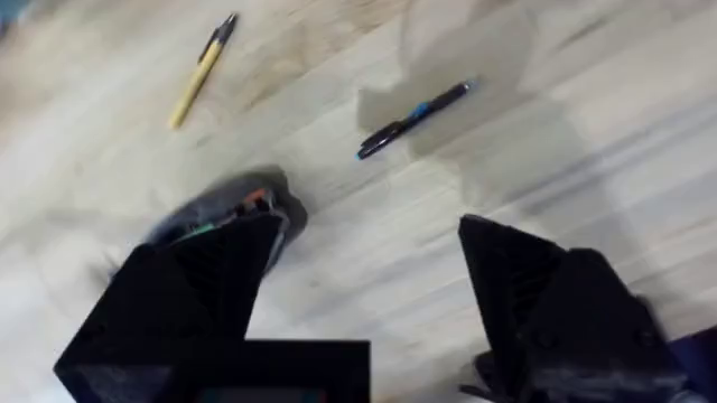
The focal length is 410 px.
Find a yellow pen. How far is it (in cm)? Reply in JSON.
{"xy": [222, 33], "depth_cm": 41.9}
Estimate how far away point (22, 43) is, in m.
0.466
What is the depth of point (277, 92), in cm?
43.6
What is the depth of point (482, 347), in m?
0.488
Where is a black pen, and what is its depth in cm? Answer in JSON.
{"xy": [389, 133], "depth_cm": 42.4}
